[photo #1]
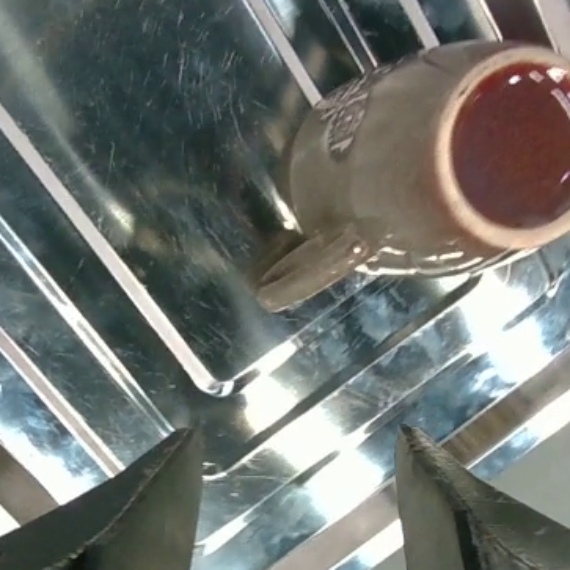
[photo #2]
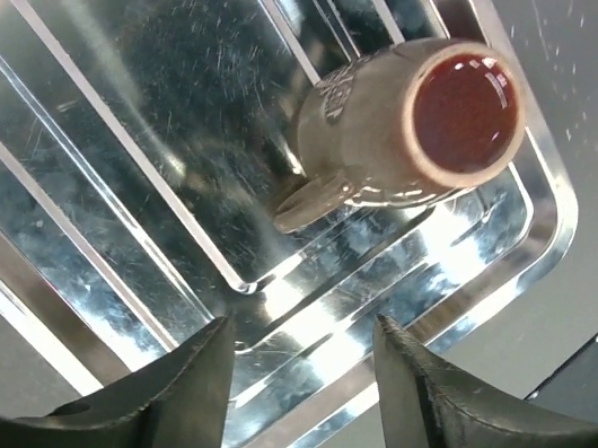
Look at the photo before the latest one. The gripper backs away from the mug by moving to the left.
